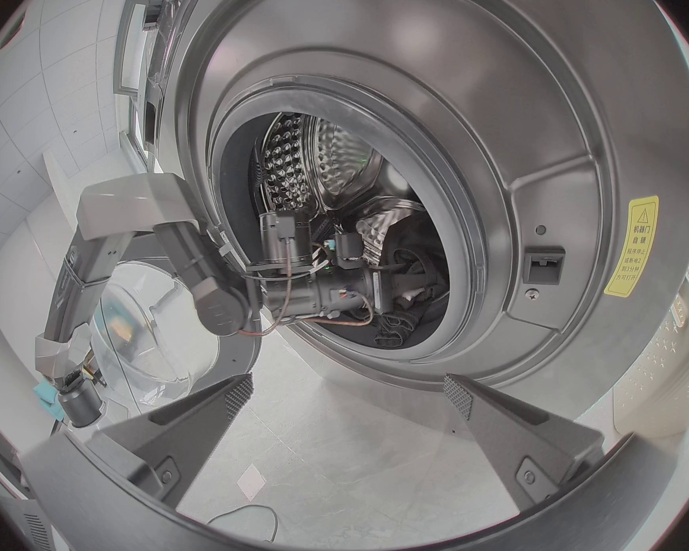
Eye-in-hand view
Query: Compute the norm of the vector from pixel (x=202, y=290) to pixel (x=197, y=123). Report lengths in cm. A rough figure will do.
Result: 18 cm.
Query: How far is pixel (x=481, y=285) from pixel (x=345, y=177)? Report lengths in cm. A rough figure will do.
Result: 42 cm.
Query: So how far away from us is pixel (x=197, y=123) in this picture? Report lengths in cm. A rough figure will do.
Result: 16 cm.
